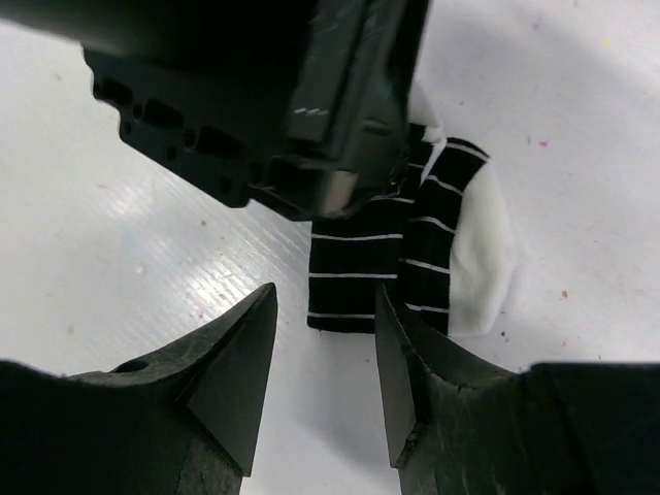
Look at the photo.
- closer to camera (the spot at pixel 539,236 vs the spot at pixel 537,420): the spot at pixel 537,420
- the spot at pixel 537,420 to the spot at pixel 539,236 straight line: 16 cm
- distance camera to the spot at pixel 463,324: 17 cm
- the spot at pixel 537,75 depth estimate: 18 cm
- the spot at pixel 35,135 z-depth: 20 cm
